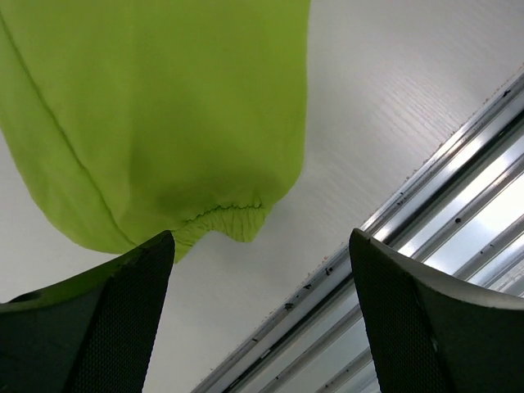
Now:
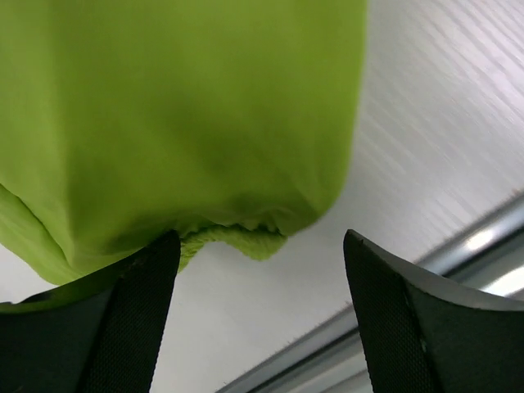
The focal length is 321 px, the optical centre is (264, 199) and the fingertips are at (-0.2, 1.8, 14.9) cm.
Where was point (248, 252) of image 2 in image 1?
[236, 235]
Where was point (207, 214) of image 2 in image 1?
[215, 192]
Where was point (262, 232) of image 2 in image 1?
[250, 209]
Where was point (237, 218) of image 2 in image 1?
[233, 197]
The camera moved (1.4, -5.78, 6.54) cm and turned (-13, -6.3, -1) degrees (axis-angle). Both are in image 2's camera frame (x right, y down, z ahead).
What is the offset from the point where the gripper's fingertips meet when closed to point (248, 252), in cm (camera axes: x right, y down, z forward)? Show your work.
Match in image 1: (236, 235)
Lens distortion: small
Without the rotation = (236, 235) rotated by (13, 6.3, 1) degrees = (272, 162)
Disparity in y = 162 - 252 = -90 px
Pixels from centre = 162 - 199 = -37 px
Depth = (focal length * move down - pixels from centre * move ahead) / disparity = (321 * (-5.78) - (-37) * 6.54) / (-90) = (-1855.38 - (-241.98)) / (-90) = -1613.4 / (-90) = 17.9 cm
Right of the camera = (x - centre x) * depth / focal length = (248 - 264) * 17.9 / 321 = -0.9 cm
Down from the camera = (y - centre y) * depth / focal length = (252 - 199) * 17.9 / 321 = 3.0 cm
Offset = (right, down, depth) - fingertips = (-0.9, 3.0, 17.9) - (-0.2, 1.8, 14.9) = (-0.7, 1.2, 3.0) cm
Between the fingers? no
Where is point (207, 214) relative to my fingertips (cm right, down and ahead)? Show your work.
Match in image 1: (215, 192)
Lens distortion: small
Without the rotation = (215, 192) rotated by (13, 6.3, 1) degrees = (251, 117)
Disparity in y = 117 - 214 = -97 px
Pixels from centre = 117 - 199 = -82 px
Depth = (focal length * move down - pixels from centre * move ahead) / disparity = (321 * (-5.78) - (-82) * 6.54) / (-97) = (-1855.38 - (-536.28)) / (-97) = -1319.1 / (-97) = 13.6 cm
Right of the camera = (x - centre x) * depth / focal length = (207 - 264) * 13.6 / 321 = -2.4 cm
Down from the camera = (y - centre y) * depth / focal length = (214 - 199) * 13.6 / 321 = 0.6 cm
Offset = (right, down, depth) - fingertips = (-2.4, 0.6, 13.6) - (-0.2, 1.8, 14.9) = (-2.2, -1.2, -1.3) cm
Between the fingers? maybe
